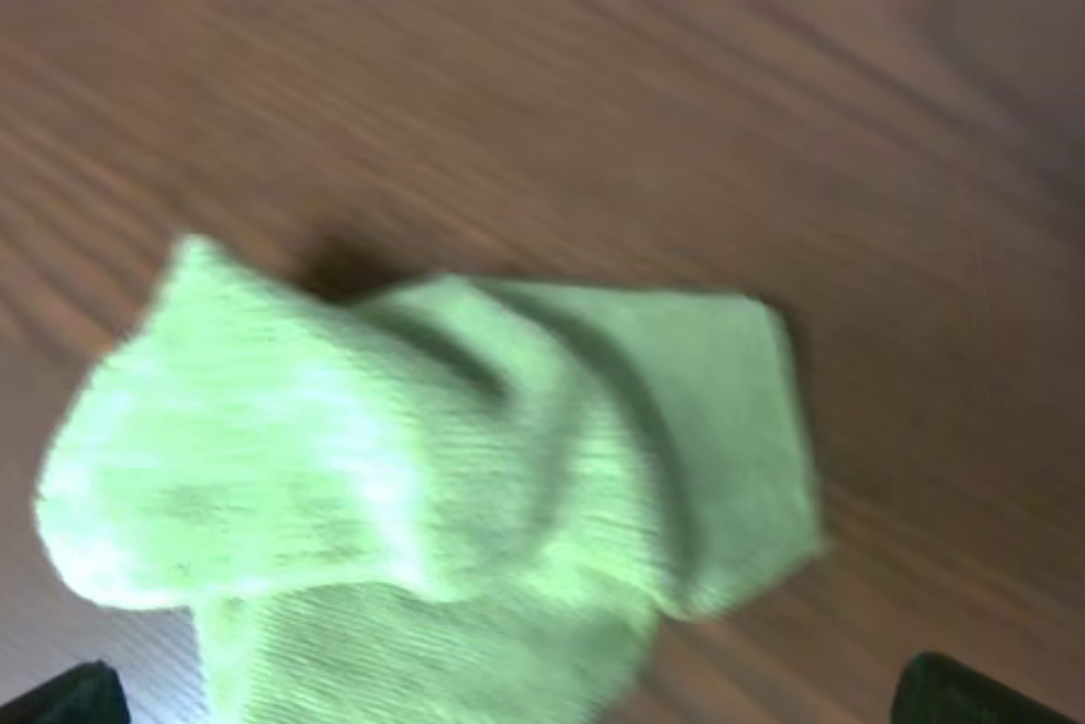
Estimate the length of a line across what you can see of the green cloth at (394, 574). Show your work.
True size ≈ 19.4 cm
Endpoints: (44, 536), (725, 611)
Size in the image = √((725 - 44)² + (611 - 536)²) = 685 px
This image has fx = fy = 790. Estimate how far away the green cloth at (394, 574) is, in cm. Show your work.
Depth = focal length · true size / size in the image = 790 · 19.4 / 685 = 22.4 cm
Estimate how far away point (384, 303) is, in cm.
23.6
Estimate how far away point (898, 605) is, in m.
0.225
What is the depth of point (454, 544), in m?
0.215
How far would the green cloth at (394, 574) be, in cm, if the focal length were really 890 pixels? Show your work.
Depth = focal length · true size / size in the image = 890 · 19.4 / 685 = 25.2 cm
